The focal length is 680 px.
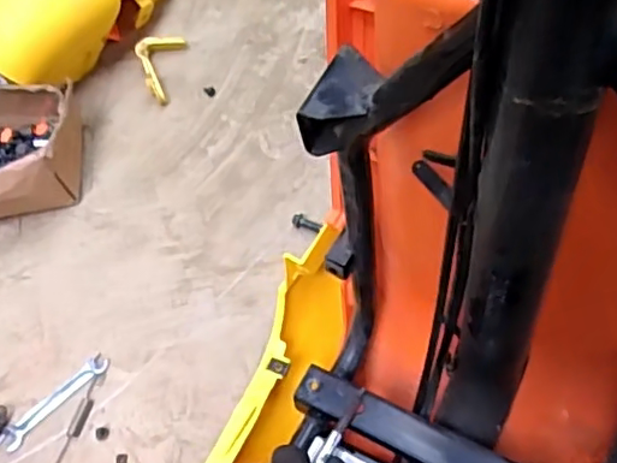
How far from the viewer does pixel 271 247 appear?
805 millimetres

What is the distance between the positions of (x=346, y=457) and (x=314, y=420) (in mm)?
45

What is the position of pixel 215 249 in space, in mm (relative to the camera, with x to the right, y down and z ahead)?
(-109, 21, 806)

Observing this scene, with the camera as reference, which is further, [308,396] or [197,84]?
[197,84]

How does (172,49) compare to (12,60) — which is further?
(172,49)

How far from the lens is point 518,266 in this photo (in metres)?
0.335

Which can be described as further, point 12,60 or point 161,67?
point 161,67

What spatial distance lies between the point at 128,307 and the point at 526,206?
0.567m

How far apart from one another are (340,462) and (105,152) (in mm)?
560

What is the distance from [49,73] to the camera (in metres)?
0.852

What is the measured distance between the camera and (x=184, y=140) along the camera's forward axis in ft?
2.890

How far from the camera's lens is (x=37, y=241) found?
816mm

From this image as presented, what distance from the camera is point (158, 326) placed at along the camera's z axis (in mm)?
763

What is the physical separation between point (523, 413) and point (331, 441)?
5.84 inches

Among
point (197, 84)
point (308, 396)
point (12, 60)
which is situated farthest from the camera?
point (197, 84)

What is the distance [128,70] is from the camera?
3.036 ft

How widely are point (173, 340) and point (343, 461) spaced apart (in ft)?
1.111

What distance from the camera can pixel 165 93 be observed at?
897mm

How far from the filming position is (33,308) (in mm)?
778

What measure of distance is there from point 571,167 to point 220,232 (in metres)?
0.573

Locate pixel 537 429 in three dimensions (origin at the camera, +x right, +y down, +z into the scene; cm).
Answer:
(16.8, 14.6, 50.6)

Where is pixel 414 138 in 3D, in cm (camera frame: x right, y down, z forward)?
(6.2, -5.4, 40.3)

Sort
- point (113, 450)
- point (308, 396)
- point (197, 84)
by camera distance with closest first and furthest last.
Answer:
point (308, 396) < point (113, 450) < point (197, 84)
